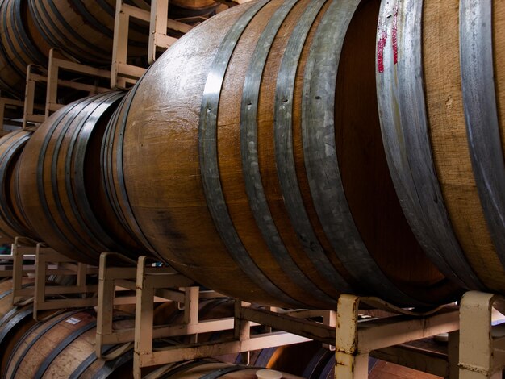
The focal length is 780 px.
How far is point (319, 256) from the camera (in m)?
2.096
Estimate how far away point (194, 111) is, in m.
2.238
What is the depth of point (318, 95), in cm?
203.6
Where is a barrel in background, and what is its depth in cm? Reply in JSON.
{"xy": [72, 182], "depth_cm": 323.7}
